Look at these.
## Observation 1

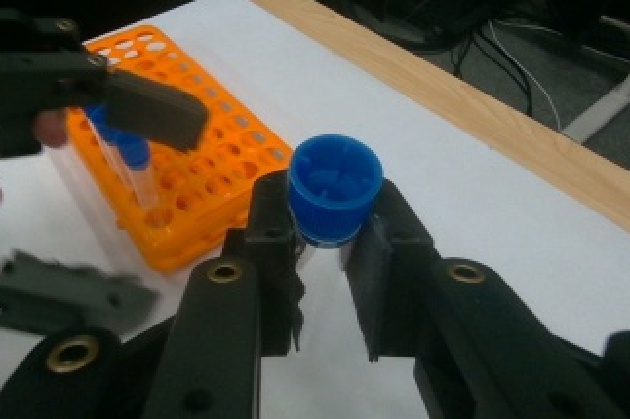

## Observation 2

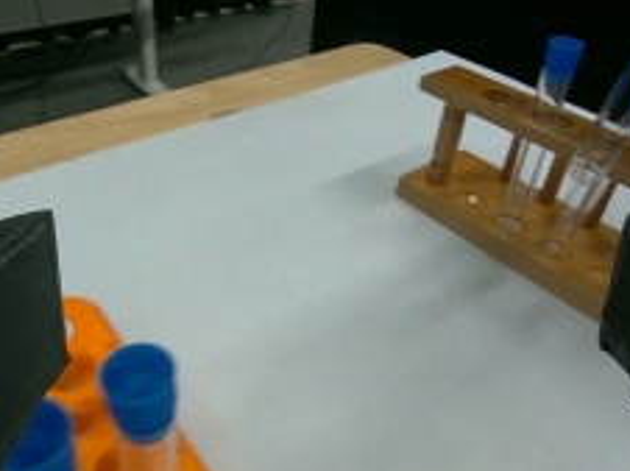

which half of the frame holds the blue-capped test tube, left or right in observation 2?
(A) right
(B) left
A
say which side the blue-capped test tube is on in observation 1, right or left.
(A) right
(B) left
B
